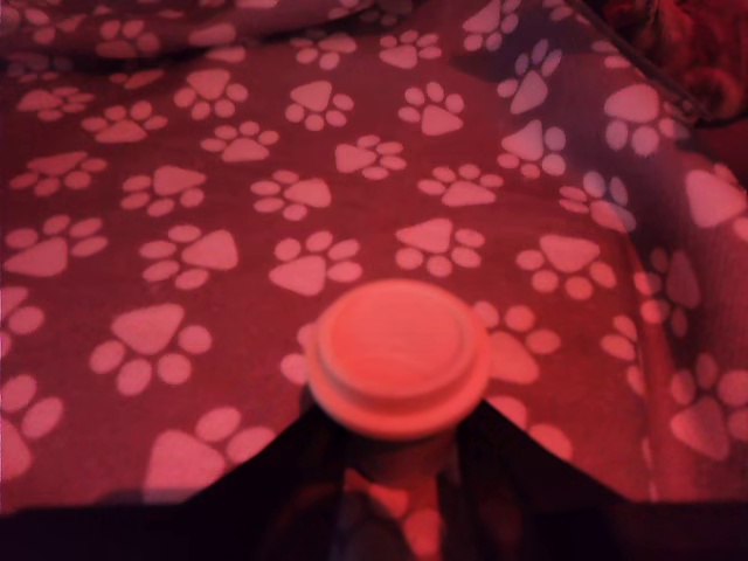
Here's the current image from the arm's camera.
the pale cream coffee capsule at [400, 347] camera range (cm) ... 9.9
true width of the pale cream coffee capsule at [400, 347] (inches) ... 1.4
